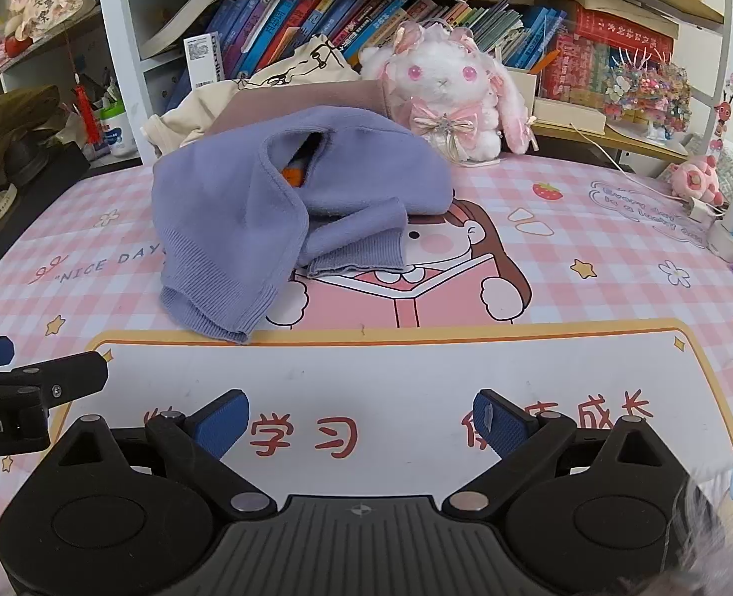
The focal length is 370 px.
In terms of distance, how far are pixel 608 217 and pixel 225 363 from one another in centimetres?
40.9

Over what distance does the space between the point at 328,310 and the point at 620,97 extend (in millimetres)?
552

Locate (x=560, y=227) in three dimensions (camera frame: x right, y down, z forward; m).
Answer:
(0.194, -0.072, 0.334)

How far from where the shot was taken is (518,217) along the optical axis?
13.54 inches

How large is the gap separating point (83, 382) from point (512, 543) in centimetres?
16.4

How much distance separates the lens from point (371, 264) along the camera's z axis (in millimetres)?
291

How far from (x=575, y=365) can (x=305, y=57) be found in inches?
19.64

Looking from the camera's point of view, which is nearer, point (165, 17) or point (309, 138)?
point (309, 138)

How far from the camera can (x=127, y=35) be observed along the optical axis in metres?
0.35

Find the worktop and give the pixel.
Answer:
(621, 292)

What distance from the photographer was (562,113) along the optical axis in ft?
1.47

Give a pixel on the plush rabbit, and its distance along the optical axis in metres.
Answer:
[446,88], 0.361 metres

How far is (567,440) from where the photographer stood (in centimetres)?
7.5

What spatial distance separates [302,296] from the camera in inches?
10.73

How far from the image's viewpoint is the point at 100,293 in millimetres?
286

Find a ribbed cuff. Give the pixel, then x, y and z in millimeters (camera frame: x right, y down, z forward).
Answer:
(356, 260), at (-8, -29, 290)

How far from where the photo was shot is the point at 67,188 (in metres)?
0.48

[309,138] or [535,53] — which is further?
[535,53]

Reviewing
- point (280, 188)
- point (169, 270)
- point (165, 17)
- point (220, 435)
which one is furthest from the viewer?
point (165, 17)

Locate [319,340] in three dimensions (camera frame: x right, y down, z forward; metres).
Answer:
(-0.031, 0.028, 0.244)
